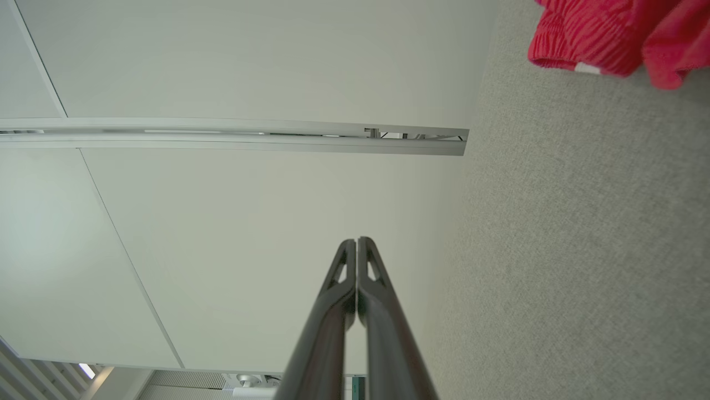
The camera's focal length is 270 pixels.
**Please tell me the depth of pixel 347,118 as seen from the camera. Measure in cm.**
66.5 centimetres

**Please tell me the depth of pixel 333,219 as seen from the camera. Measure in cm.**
77.7 centimetres

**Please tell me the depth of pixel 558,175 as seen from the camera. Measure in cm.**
18.6 centimetres

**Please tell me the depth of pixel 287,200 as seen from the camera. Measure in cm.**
75.7 centimetres

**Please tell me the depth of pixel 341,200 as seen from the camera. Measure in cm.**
75.3 centimetres

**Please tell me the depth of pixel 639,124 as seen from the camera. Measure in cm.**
13.3 centimetres

